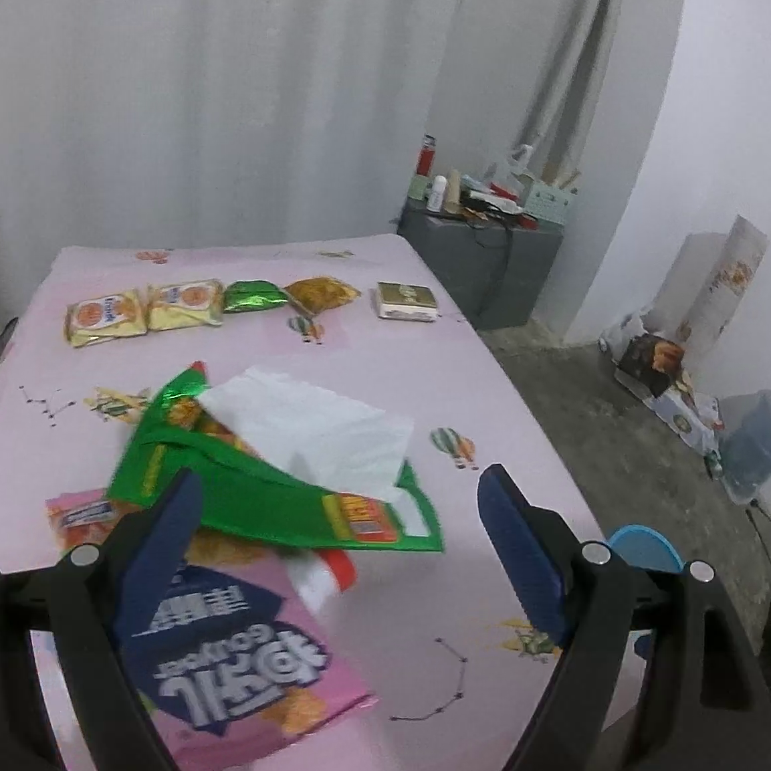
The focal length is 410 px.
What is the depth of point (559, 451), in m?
0.987
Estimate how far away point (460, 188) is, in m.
1.137
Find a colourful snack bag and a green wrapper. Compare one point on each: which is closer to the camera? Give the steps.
Colourful snack bag: pixel (233, 669), depth ≈ 13.5 cm
Green wrapper: pixel (241, 295), depth ≈ 45.5 cm
Compare the depths: 13.5 < 45.5
Answer: colourful snack bag
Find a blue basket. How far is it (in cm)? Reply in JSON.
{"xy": [638, 545], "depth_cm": 58.9}
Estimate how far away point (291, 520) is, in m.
0.235
